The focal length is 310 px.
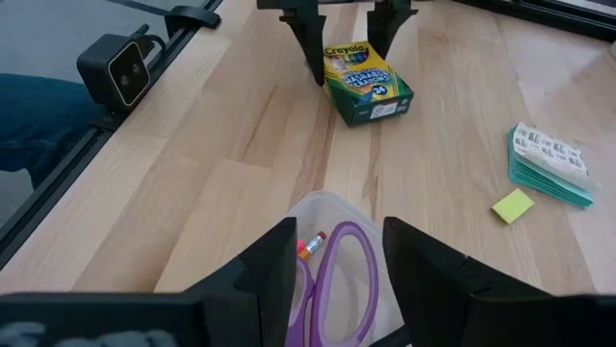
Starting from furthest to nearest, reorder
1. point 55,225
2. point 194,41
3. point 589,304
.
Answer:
point 194,41 > point 55,225 > point 589,304

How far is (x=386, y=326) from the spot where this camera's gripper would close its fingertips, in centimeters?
13.3

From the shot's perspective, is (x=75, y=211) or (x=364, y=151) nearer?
(x=75, y=211)

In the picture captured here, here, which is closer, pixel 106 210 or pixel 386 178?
pixel 106 210

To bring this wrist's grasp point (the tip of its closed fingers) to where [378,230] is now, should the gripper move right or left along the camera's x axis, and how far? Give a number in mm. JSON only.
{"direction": "right", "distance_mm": 45}

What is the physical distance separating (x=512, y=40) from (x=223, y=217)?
20.61 inches

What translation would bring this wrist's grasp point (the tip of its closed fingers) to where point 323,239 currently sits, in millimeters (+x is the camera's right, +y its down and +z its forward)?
(1, 30, 126)

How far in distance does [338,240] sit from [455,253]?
5.34 inches

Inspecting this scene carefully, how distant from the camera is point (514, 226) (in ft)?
0.900

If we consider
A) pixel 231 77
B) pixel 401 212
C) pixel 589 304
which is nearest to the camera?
pixel 589 304

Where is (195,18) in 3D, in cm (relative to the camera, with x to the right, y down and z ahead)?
(-13.6, -18.6, 36.9)

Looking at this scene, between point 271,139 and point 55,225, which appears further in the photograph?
point 271,139

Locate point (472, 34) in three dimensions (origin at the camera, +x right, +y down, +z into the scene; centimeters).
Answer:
(25.3, -21.8, 47.9)

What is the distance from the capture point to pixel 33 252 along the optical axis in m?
0.198

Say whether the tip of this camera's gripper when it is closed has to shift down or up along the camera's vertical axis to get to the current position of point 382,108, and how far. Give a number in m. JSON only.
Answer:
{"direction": "up", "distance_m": 0.085}

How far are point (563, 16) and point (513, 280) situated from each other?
679mm

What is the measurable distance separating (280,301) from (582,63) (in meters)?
0.626

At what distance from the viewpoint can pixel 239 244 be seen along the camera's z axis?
224 millimetres

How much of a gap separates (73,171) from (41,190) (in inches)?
0.92

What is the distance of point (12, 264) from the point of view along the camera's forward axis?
19.3 centimetres

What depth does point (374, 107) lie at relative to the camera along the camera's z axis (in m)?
0.305

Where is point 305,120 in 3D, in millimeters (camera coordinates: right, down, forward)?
(-4, -53, 308)

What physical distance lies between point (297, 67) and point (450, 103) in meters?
0.184

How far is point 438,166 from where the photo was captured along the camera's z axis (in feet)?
0.989

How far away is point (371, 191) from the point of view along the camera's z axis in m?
0.271

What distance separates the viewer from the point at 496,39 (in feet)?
1.578

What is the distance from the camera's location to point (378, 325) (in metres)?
0.205
